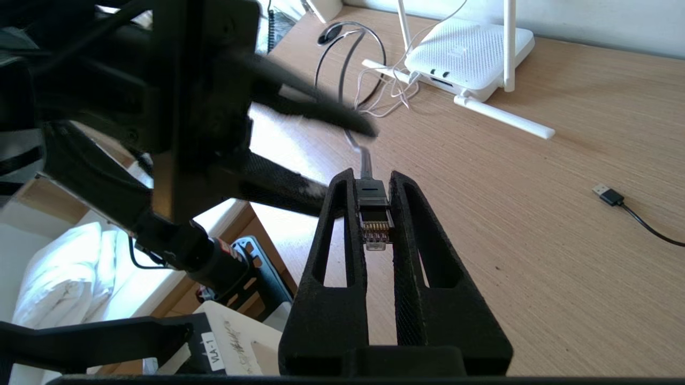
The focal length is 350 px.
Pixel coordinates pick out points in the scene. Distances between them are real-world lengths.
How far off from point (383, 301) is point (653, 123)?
0.383 m

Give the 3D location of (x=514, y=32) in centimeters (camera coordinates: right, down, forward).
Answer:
(22.3, -21.1, 45.4)

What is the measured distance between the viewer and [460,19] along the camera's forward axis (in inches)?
24.63

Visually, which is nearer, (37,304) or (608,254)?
(608,254)

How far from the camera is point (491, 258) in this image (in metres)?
0.420

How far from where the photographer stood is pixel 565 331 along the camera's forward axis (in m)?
0.344

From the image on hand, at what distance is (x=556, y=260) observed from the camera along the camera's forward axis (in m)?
0.380

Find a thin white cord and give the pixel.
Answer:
(382,93)

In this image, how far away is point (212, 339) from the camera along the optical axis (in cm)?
29.4

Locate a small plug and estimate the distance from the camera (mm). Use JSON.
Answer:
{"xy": [607, 193], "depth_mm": 378}

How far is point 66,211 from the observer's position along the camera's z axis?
190.2 centimetres

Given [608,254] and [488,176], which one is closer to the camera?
[608,254]

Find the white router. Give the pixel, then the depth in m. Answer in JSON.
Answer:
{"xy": [471, 53], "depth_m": 0.562}

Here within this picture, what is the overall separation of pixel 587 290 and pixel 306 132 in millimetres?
611

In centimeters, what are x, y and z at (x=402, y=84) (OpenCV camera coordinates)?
(11.4, -21.7, 69.1)

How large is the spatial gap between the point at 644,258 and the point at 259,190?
0.381m

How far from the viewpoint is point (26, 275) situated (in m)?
1.583

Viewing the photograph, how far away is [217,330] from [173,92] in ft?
0.760

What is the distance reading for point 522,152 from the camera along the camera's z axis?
18.37 inches

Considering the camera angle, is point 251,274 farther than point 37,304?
No
